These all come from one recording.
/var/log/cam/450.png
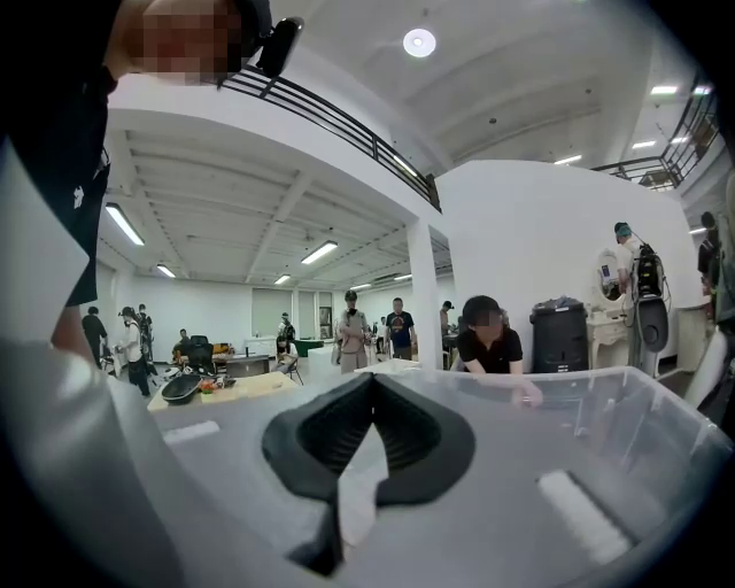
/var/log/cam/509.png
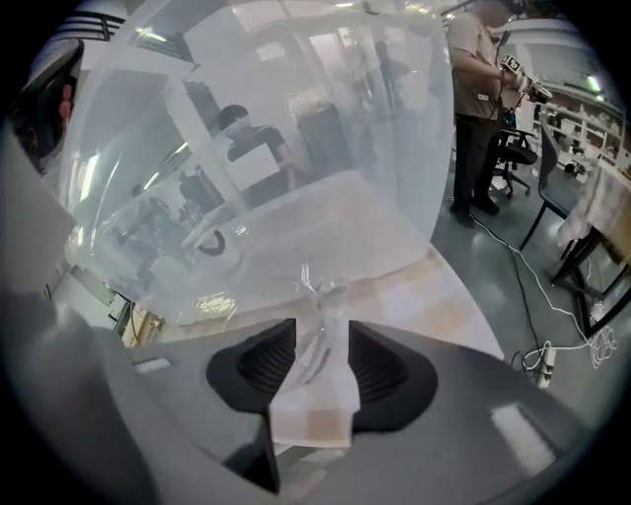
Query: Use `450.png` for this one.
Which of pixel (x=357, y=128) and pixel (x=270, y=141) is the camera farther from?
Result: Of the pair pixel (x=357, y=128) and pixel (x=270, y=141), the one farther out is pixel (x=357, y=128).
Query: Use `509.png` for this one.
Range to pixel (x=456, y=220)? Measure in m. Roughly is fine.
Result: Pixel (x=456, y=220) lies at roughly 1.0 m from the camera.
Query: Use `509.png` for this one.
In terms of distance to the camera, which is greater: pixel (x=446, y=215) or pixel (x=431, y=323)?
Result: From the camera's viewpoint, the farther of pixel (x=446, y=215) and pixel (x=431, y=323) is pixel (x=446, y=215).
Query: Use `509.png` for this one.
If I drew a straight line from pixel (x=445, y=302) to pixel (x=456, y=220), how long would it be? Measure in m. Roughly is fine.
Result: The vector from pixel (x=445, y=302) to pixel (x=456, y=220) has a length of 1.4 m.
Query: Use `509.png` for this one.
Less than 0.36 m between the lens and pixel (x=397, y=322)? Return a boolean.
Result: True
